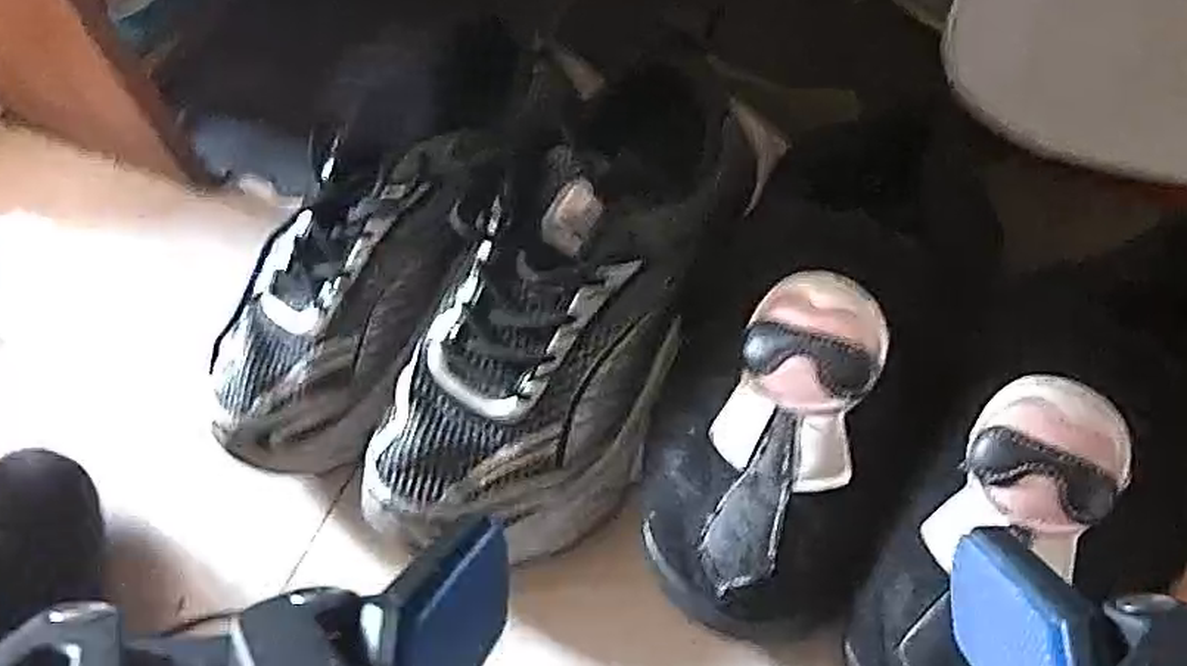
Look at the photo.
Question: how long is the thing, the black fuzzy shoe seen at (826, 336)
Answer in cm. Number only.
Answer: 22

